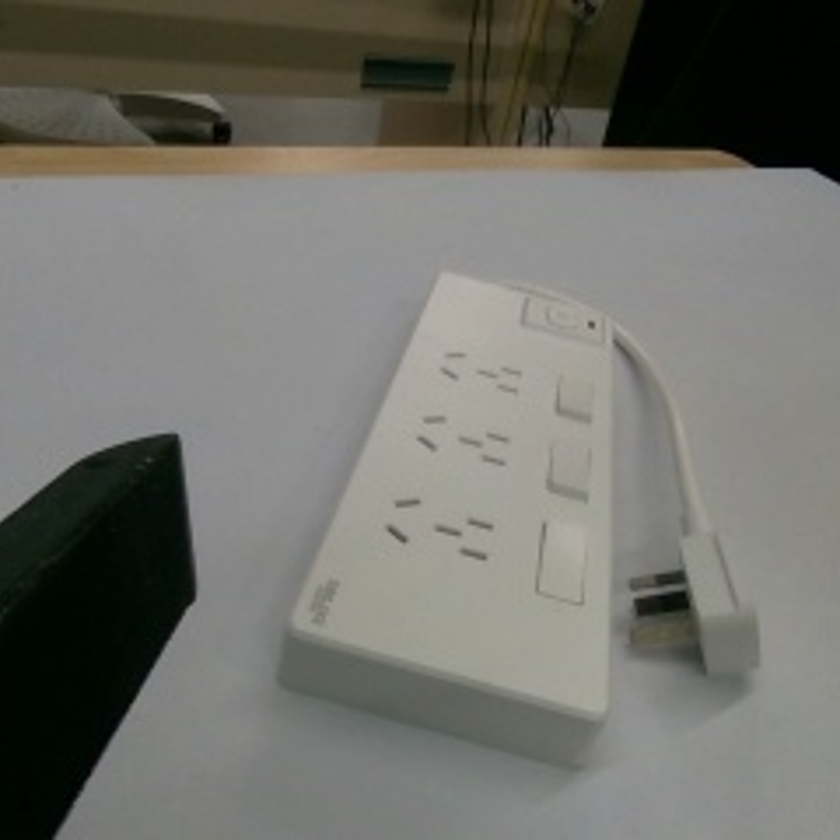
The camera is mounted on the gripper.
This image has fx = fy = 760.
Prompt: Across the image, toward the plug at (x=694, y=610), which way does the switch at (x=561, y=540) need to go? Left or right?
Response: Right

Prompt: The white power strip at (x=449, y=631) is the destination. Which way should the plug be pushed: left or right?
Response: Left

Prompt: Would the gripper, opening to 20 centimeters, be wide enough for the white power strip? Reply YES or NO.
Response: YES

